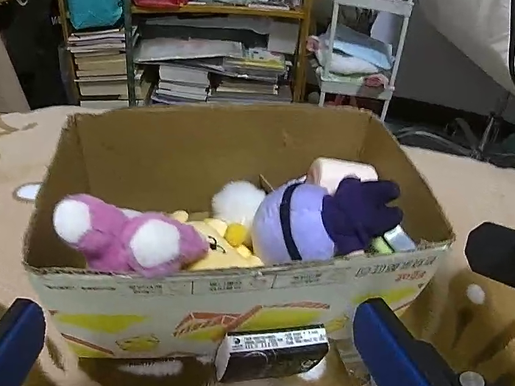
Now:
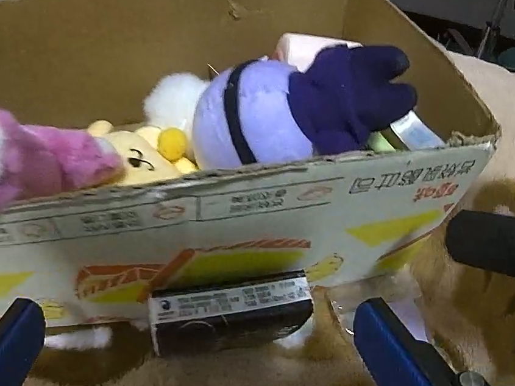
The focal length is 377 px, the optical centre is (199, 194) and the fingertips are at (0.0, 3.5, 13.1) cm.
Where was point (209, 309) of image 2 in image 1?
[264, 345]
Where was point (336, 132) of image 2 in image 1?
[349, 237]
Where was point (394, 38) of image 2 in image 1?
[393, 167]
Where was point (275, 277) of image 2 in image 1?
[305, 327]
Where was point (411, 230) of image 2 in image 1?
[394, 301]
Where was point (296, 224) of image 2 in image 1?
[323, 294]
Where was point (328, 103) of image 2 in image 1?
[345, 219]
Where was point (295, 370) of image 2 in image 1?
out of view
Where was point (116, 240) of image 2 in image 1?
[221, 297]
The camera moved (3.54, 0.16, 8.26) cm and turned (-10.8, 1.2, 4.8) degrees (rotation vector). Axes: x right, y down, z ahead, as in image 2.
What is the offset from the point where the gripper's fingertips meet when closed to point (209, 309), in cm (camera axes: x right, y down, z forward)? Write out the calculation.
In image 1: (264, 345)
Lens distortion: too large to triangulate
Depth ~ 13.8 cm
Right of the camera ~ 0.4 cm
Down from the camera ~ 4.4 cm
From the fingertips = (right, down, depth) - fingertips = (0.4, 4.4, 13.8) - (0.0, 3.5, 13.1) = (0.4, 0.9, 0.7) cm
Between the fingers? maybe
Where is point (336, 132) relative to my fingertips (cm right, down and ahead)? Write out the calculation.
In image 1: (349, 237)
Lens distortion: too large to triangulate
Depth ~ 13.3 cm
Right of the camera ~ 5.1 cm
Down from the camera ~ -2.3 cm
From the fingertips = (right, down, depth) - fingertips = (5.1, -2.3, 13.3) - (0.0, 3.5, 13.1) = (5.1, -5.8, 0.2) cm
Between the fingers? no
